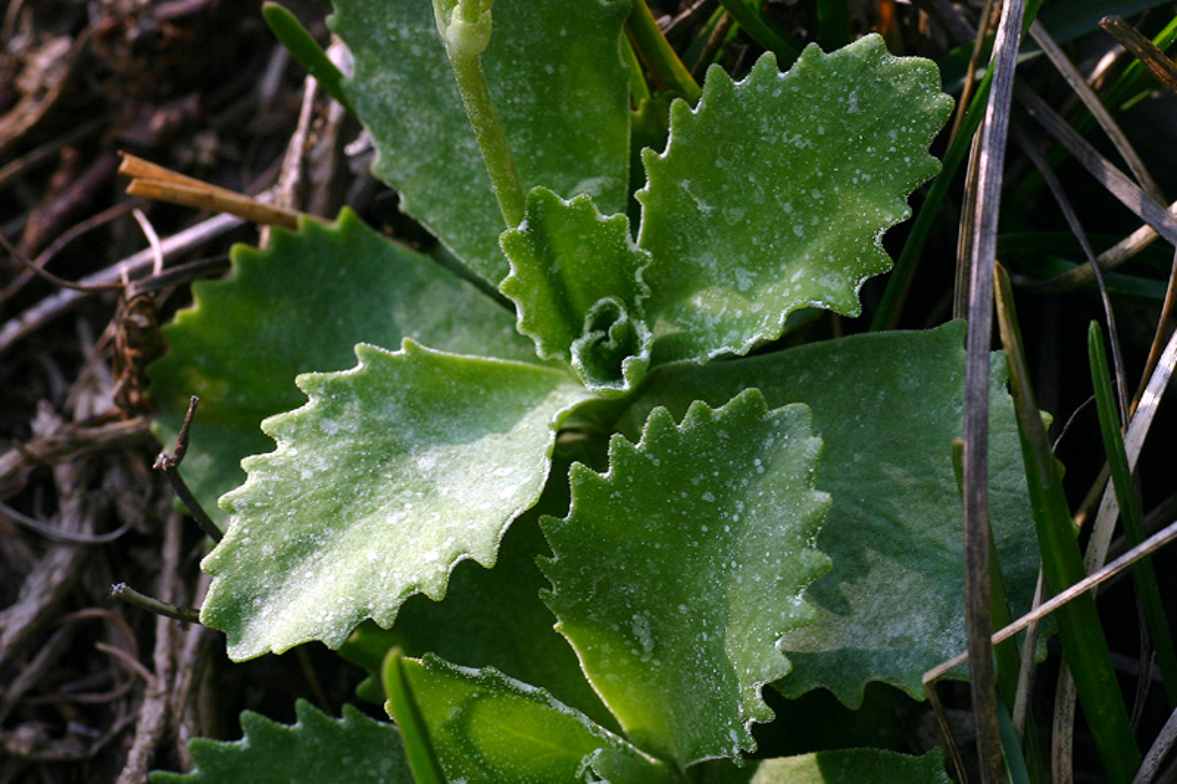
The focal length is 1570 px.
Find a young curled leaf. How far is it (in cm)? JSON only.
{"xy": [580, 290], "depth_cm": 13.6}
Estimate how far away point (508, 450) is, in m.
0.131
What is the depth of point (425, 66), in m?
0.146
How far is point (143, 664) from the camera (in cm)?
16.0
